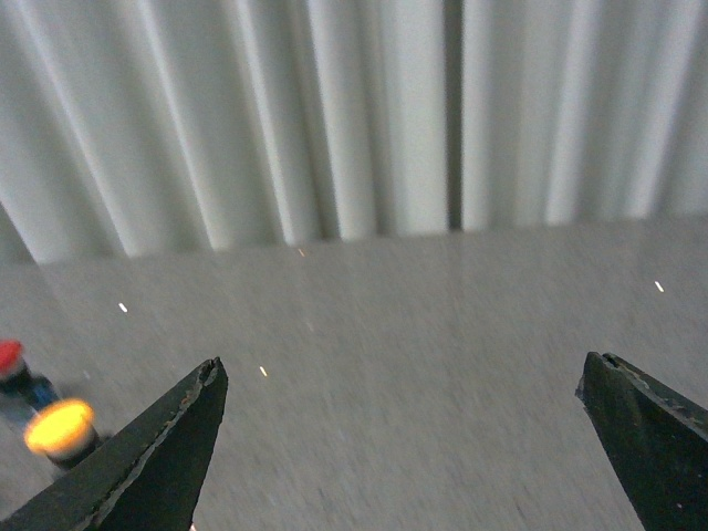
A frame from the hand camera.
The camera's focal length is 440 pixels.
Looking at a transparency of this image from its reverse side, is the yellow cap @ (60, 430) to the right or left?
right
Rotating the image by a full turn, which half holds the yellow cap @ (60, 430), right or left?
left
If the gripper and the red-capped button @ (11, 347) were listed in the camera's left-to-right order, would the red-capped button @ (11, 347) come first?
yes
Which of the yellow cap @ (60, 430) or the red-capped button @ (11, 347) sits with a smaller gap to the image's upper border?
the red-capped button
